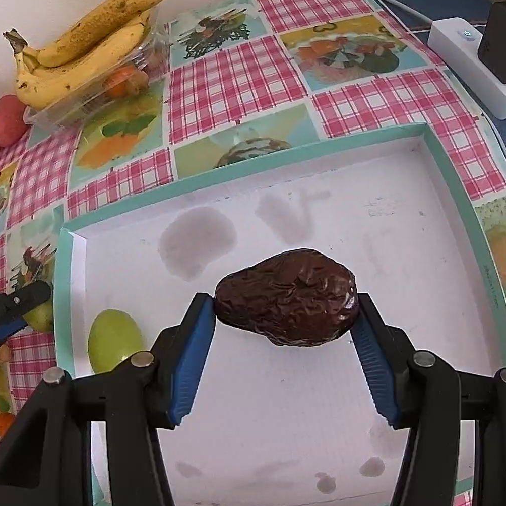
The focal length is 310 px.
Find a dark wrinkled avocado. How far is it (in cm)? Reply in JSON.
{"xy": [299, 296], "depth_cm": 9.7}
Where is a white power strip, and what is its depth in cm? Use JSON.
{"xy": [455, 39], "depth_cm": 21.4}
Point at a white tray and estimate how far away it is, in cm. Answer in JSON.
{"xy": [281, 430], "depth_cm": 15.3}
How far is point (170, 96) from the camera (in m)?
0.271
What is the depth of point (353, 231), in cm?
19.2
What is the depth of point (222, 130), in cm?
23.7
